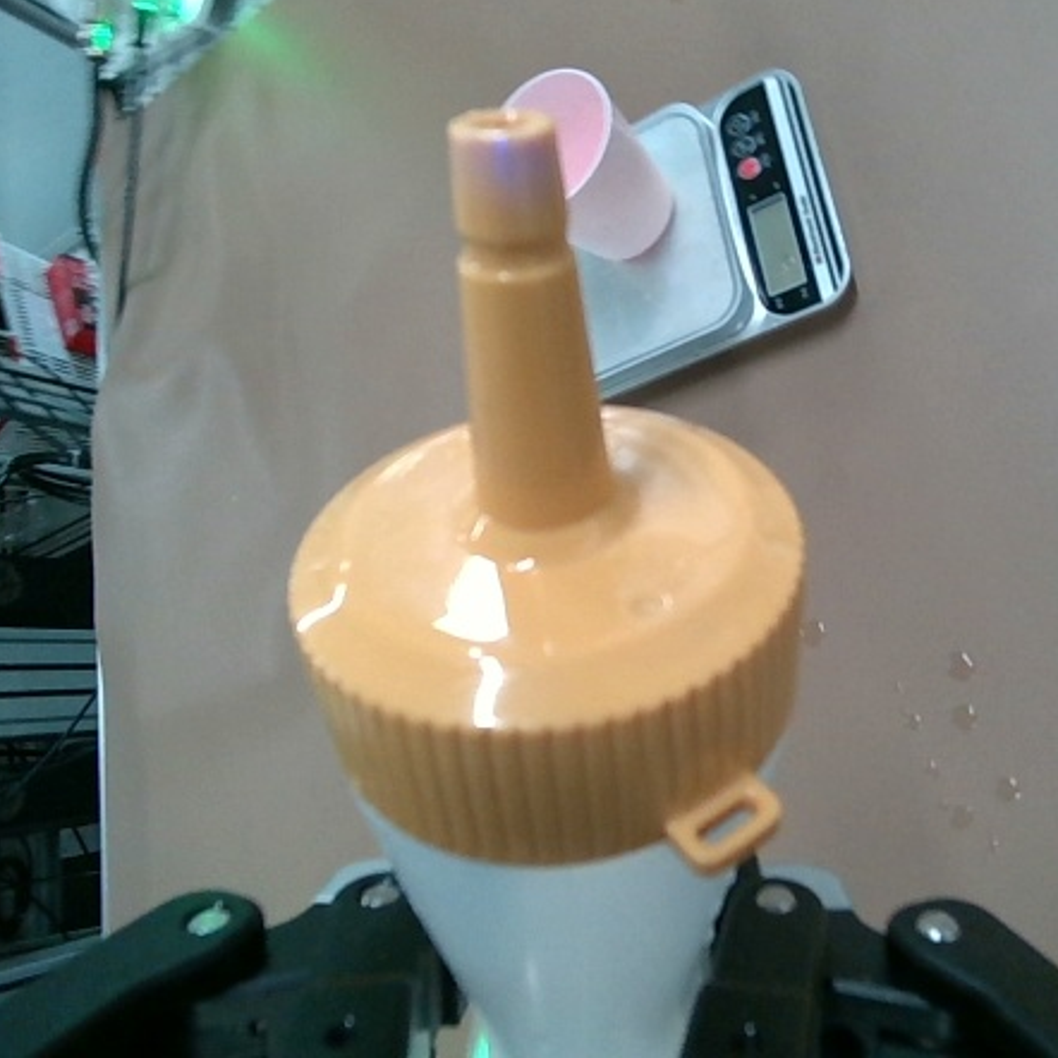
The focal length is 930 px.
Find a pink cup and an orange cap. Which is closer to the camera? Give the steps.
Pink cup: at (602, 159), depth ~ 43.2 cm
Orange cap: at (542, 630), depth ~ 7.6 cm
Compare the depths: 7.6 < 43.2
Closer: orange cap
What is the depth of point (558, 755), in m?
0.072
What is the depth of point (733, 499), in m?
0.089
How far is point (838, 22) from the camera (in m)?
0.520
